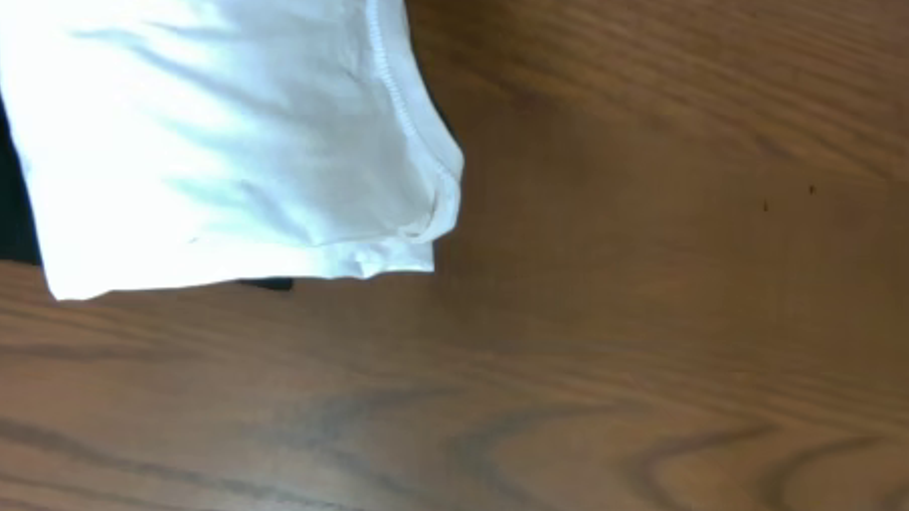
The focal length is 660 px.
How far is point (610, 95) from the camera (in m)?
0.414
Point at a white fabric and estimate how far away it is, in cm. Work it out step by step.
Location: (238, 149)
Endpoints: (14, 144), (433, 111)
Apparent size = √((433 − 14)² + (144 − 111)²) = 420 px
True size ≈ 19.2 cm
Depth = focal length × true size / apparent size = 660 × 19.2 / 420 = 30.2 cm
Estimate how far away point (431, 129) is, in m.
0.356
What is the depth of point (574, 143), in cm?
40.9
